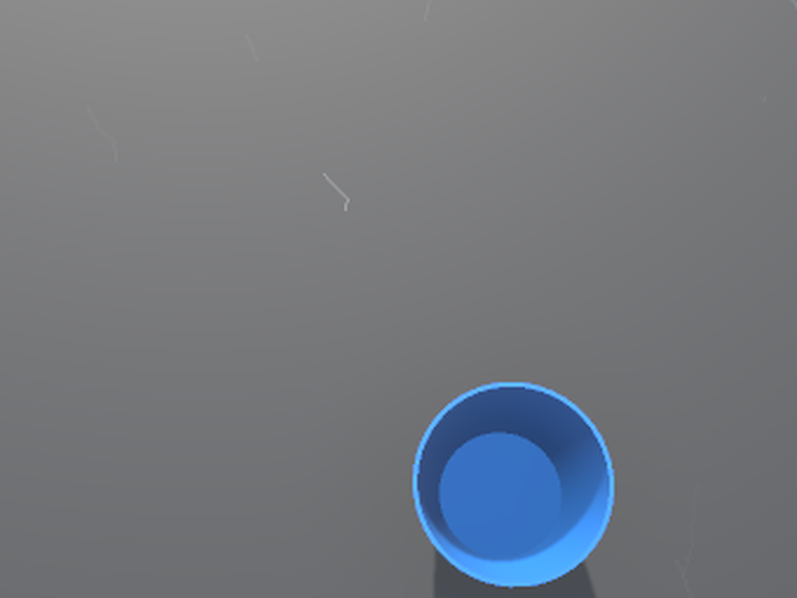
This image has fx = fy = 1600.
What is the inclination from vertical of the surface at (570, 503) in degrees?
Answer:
10
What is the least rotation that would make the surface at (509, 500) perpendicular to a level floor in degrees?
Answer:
90
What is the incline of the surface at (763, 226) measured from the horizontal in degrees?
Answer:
0
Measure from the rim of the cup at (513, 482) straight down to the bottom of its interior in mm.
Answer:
49
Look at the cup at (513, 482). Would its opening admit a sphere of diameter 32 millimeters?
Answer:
yes
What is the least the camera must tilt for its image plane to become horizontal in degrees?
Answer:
10
